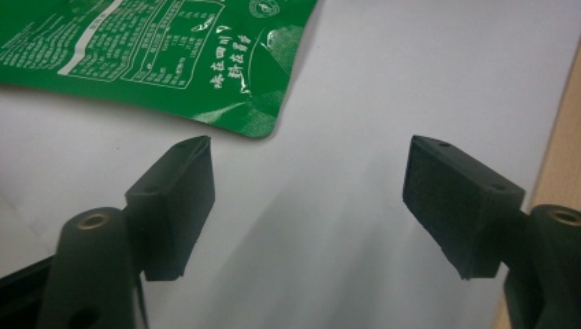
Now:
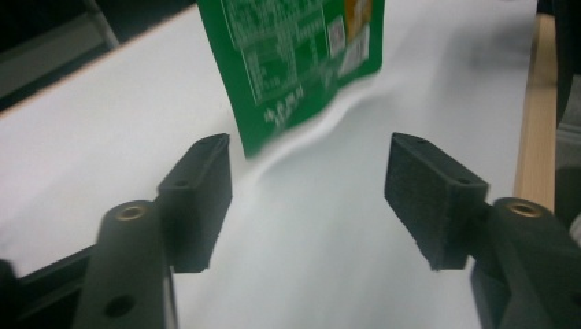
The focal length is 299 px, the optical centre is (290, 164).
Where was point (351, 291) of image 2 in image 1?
[352, 170]
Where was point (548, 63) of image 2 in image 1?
out of view
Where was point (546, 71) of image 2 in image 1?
out of view
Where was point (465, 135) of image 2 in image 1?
[514, 14]
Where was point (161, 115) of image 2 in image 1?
out of view
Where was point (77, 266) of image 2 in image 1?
on the gripper
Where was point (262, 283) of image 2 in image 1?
[242, 152]
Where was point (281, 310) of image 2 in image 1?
[263, 183]
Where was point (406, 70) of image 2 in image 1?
out of view
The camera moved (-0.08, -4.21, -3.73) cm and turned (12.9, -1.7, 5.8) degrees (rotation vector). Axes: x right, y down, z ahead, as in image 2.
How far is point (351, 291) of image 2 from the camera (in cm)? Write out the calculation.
In image 1: (352, 170)
Lens distortion: small
Without the rotation = (352, 170) rotated by (-12.9, 1.7, -5.8) degrees = (367, 232)
Disparity in y = 232 - 291 = -59 px
Pixels from centre = 232 - 164 = 68 px
Depth = (focal length · move down - pixels from centre · move ahead) / disparity = (299 · (-4.21) - 68 · (-3.73)) / (-59) = (-1258.79 - (-253.64)) / (-59) = -1005.15 / (-59) = 17.0 cm
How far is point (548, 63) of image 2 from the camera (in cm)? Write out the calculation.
In image 1: out of view, so can't triangulate
Depth by eye ≈ 31.1 cm
